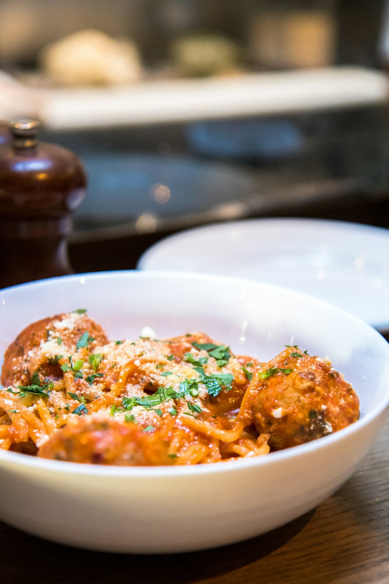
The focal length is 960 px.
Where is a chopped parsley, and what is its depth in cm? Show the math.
Pixel: (215, 351)
Edge pixels: (193, 342), (229, 358)
Apparent size = √((229 − 193)² + (358 − 342)²) = 39 px
Physical size ≈ 1.8 cm
Distance = focal length × physical size ÷ apparent size = 960 × 1.8 ÷ 39 = 44.3 cm
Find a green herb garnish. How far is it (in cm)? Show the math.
Pixel: (37, 389)
Edge pixels: (18, 389), (52, 388)
Apparent size = √((52 − 18)² + (389 − 388)²) = 34 px
Physical size ≈ 1.5 cm
Distance = focal length × physical size ÷ apparent size = 960 × 1.5 ÷ 34 = 42.4 cm
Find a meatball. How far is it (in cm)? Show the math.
Pixel: (106, 443)
Edge pixels: (45, 442), (167, 448)
Apparent size = √((167 − 45)² + (448 − 442)²) = 122 px
Physical size ≈ 4.3 cm
Distance = focal length × physical size ÷ apparent size = 960 × 4.3 ÷ 122 = 33.8 cm
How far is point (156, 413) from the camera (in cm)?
38.5
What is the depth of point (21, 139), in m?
0.52
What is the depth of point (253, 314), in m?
0.50
